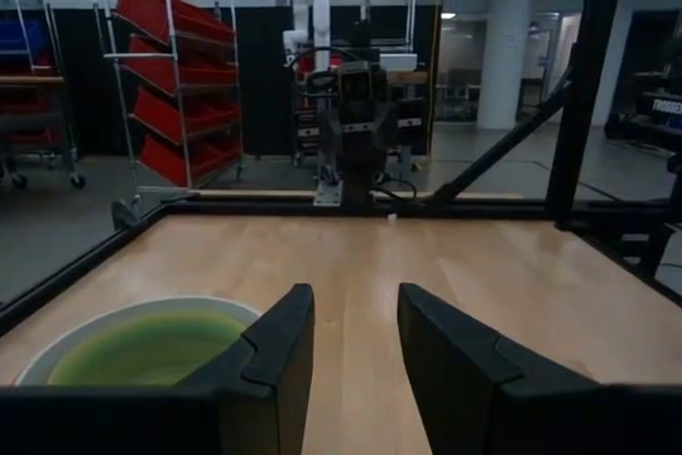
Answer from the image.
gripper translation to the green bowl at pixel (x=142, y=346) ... 14.8 cm left, 13.2 cm down, 16.2 cm forward
